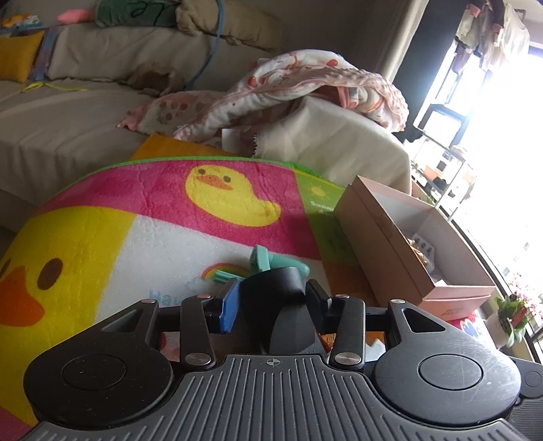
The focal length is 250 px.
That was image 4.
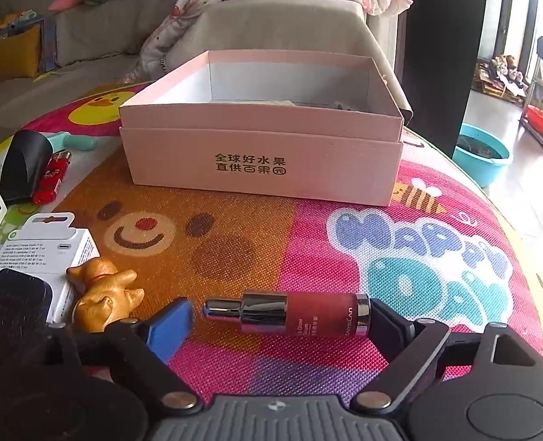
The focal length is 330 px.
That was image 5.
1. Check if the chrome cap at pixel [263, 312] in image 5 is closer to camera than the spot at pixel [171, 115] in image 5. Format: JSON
{"answer": true}
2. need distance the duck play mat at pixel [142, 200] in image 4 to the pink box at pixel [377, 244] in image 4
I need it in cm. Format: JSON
{"answer_cm": 25.1}
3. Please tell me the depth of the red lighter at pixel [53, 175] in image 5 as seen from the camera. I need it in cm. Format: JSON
{"answer_cm": 25.1}
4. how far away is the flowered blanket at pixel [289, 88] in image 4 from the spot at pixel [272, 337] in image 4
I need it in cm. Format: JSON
{"answer_cm": 41.6}
